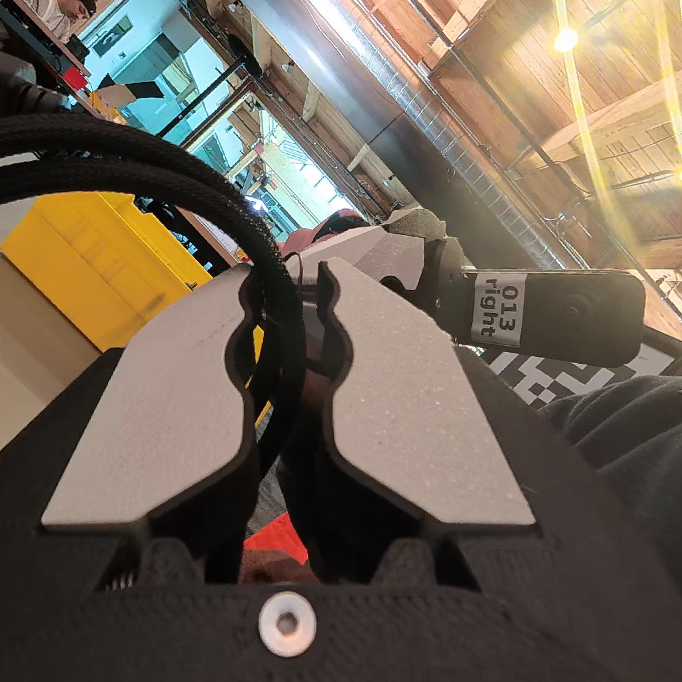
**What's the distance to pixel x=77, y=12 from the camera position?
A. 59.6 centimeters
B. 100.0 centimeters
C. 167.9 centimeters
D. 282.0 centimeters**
D.

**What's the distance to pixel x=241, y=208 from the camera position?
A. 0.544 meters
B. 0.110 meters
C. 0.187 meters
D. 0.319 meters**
B.

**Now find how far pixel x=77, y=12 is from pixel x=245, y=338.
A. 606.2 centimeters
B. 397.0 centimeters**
B.

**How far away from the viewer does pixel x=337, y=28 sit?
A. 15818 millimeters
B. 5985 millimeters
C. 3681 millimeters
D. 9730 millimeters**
C.

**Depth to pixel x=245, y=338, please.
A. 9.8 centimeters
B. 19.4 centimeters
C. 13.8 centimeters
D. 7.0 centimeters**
A.

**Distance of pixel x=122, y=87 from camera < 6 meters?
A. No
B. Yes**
B.

